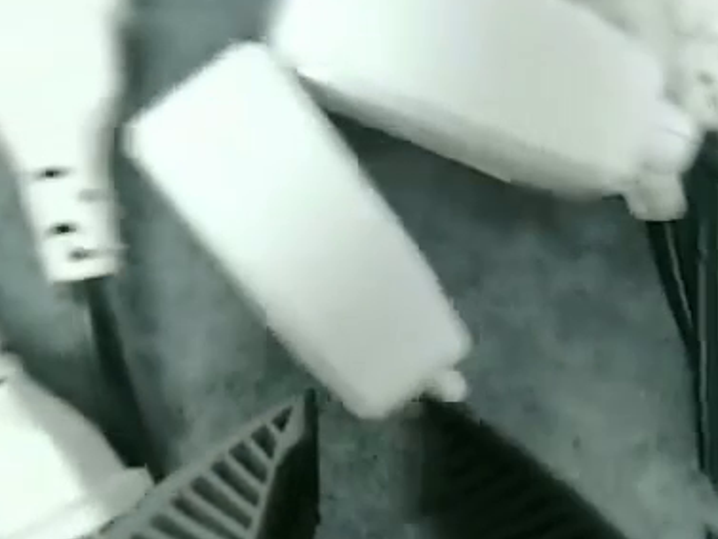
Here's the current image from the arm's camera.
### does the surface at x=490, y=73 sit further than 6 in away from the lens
No.

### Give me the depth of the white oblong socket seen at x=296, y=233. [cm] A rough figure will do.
10 cm.

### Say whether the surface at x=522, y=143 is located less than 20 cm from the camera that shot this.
Yes.

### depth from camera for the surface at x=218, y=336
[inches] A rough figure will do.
5 in.

